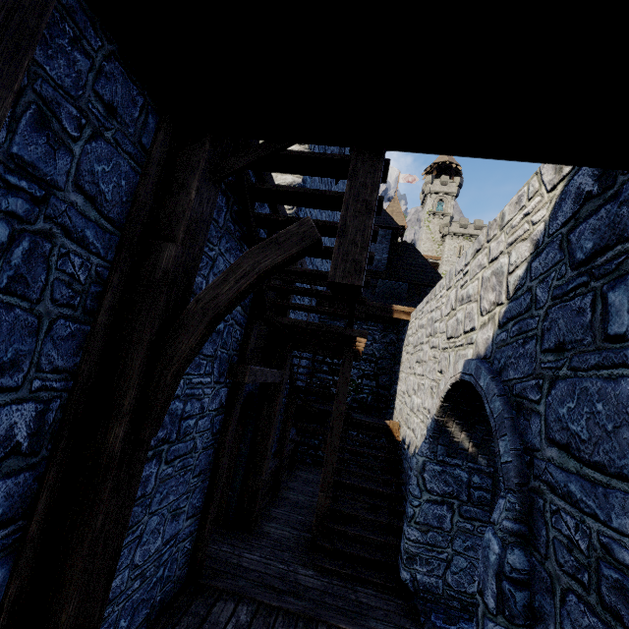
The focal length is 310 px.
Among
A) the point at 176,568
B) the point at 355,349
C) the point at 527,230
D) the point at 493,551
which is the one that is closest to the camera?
the point at 493,551

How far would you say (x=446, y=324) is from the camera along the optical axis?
6.12m

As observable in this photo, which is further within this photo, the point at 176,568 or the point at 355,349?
the point at 355,349

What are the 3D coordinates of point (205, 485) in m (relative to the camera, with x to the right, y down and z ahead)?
(-1.60, 2.51, 4.63)

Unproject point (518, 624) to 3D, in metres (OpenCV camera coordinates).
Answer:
(1.55, 2.35, 2.39)

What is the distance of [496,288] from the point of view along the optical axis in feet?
13.2

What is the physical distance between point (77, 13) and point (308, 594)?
6.84m

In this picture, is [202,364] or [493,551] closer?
[493,551]

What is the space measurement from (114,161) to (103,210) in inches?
13.2

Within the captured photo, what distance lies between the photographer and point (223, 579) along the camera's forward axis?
15.8ft

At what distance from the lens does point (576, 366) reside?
2340mm

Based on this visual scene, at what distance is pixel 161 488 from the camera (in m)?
3.46

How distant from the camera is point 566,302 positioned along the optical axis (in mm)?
2580

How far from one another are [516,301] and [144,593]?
17.1 feet

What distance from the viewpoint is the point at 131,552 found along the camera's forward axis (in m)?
3.11

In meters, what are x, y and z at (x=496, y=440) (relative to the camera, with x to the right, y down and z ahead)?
(1.83, 1.27, 3.15)

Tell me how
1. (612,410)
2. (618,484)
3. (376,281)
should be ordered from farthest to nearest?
1. (376,281)
2. (612,410)
3. (618,484)

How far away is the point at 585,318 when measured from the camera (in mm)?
2330

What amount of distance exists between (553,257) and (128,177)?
3580 millimetres

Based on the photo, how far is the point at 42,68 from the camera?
1.57m

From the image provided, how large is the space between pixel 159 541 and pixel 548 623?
371 centimetres

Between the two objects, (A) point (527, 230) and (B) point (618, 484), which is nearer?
(B) point (618, 484)

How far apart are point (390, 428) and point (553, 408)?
286 inches
